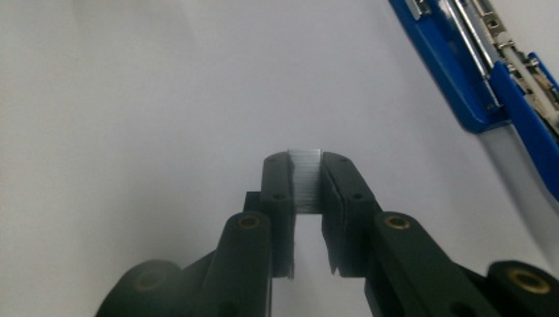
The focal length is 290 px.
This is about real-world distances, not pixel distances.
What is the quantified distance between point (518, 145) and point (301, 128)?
0.460ft

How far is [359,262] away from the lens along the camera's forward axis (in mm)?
75

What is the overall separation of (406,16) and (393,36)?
0.053ft

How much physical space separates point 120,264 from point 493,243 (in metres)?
0.21

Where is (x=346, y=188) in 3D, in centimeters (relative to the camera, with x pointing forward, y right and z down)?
(7.9, 1.8, 0.8)

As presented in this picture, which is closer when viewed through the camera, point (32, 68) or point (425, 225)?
point (425, 225)

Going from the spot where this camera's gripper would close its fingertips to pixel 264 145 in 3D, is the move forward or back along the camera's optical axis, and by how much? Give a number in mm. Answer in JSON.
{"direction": "forward", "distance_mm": 65}

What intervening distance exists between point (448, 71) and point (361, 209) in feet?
0.53

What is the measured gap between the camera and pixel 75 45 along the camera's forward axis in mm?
196

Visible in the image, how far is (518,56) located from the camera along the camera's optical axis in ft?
0.54

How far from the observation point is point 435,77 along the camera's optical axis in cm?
19.4

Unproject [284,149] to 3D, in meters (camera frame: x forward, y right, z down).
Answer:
(0.177, 0.003, -0.005)

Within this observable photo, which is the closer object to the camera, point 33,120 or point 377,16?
point 33,120

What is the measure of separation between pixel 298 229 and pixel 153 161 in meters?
0.10

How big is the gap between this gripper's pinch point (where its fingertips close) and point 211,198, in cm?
7.4

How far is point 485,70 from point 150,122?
0.687 feet

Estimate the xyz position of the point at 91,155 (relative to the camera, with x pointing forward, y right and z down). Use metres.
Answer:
(0.172, -0.113, -0.002)

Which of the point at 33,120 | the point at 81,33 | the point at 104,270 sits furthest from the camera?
the point at 81,33

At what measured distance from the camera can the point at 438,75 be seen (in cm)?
19.2

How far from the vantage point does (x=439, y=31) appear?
193 millimetres

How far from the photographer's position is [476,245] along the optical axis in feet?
0.54

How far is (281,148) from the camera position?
0.18 meters

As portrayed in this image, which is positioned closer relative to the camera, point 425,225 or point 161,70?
point 425,225

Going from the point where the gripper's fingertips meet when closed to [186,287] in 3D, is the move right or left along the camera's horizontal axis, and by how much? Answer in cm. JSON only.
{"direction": "left", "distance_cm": 2.7}

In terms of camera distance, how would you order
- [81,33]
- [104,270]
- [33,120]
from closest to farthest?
[104,270], [33,120], [81,33]

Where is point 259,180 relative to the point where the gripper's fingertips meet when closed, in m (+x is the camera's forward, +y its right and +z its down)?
(0.058, -0.021, 0.007)

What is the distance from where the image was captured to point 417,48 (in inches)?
7.98
